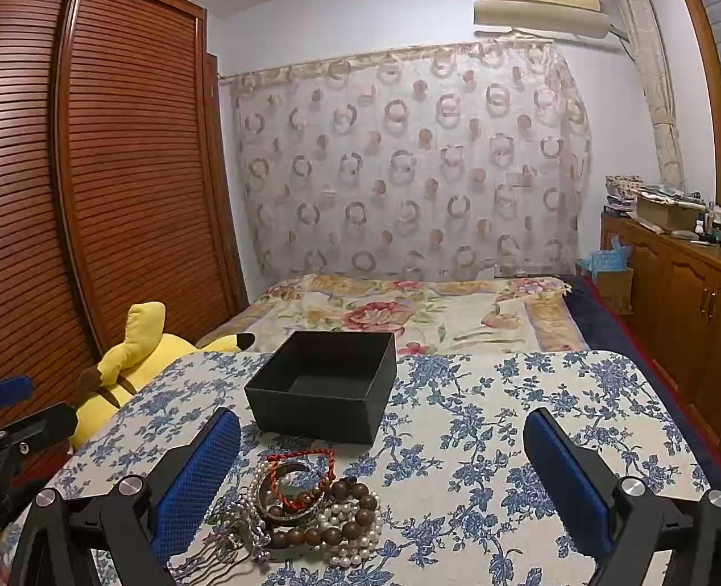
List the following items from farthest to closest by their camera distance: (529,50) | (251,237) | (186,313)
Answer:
(251,237), (529,50), (186,313)

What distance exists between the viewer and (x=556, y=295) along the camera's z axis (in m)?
1.235

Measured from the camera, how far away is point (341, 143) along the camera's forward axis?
210.4 centimetres

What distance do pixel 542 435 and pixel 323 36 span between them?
8.391 feet

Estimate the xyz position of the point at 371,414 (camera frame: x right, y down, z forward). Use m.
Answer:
(0.009, 0.111, 0.307)

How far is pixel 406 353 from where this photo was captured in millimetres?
1014

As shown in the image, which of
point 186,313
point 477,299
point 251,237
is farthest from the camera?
point 251,237

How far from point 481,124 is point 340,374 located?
199.6 centimetres

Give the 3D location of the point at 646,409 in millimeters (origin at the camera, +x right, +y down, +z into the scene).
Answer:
(305, 120, 266)

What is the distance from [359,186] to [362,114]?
47.8cm

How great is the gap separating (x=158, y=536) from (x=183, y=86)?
1.538 metres

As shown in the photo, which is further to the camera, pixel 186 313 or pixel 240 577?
pixel 186 313

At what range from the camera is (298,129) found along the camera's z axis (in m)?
2.120

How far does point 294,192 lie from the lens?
2.269 meters

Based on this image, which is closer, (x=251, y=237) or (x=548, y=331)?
(x=548, y=331)

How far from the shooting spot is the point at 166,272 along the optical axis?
1110 mm

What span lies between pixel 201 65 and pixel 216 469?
1637 mm

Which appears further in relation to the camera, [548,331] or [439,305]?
[439,305]

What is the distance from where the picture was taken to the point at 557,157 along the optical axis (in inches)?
70.88

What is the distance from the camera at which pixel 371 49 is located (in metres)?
1.872

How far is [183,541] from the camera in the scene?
0.066m

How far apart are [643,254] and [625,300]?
10.91 inches

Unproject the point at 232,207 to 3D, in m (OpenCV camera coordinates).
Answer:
(-0.915, -0.615, 2.334)
